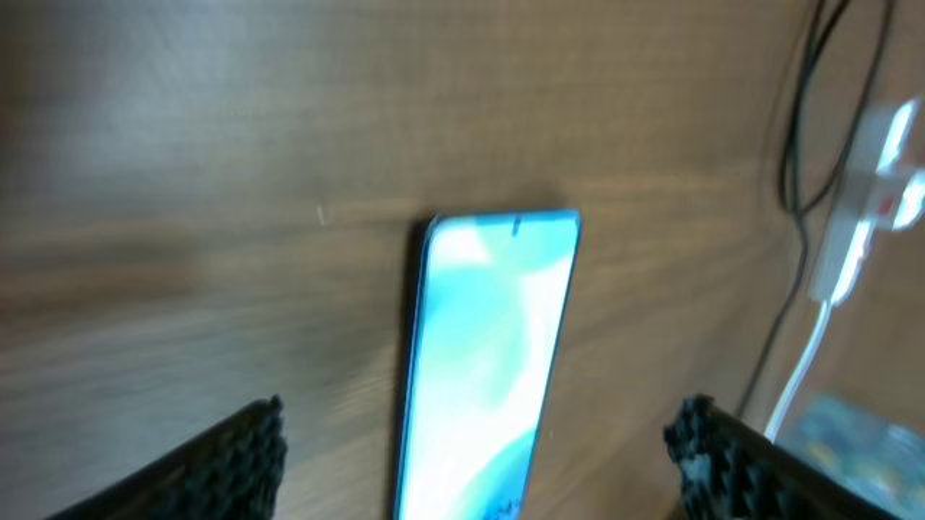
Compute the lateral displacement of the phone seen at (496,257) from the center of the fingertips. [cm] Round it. Right: 1cm.
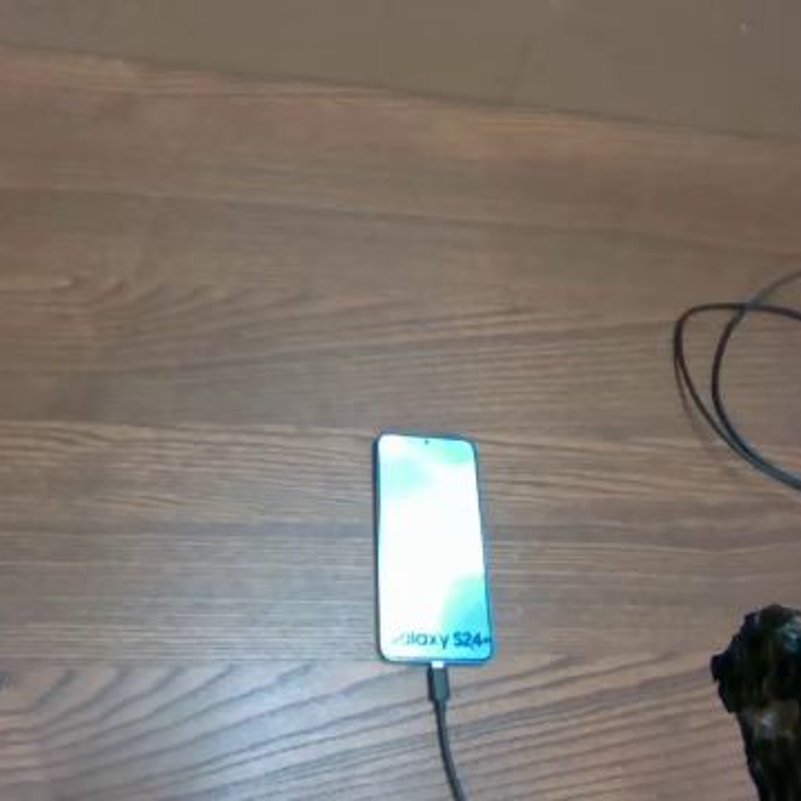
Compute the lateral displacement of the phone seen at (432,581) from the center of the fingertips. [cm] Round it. Right: 6cm.
